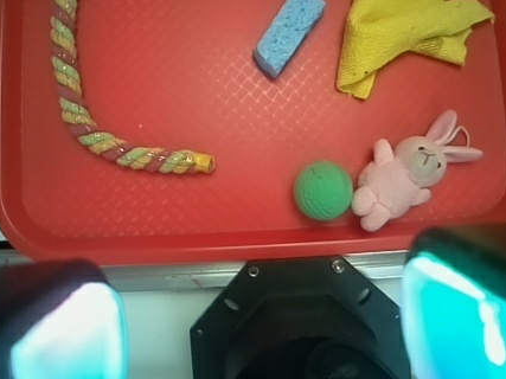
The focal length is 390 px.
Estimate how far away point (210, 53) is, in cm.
29.6
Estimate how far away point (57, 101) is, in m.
0.292
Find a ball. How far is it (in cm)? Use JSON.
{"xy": [322, 188], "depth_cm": 25.5}
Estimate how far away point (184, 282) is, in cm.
28.5
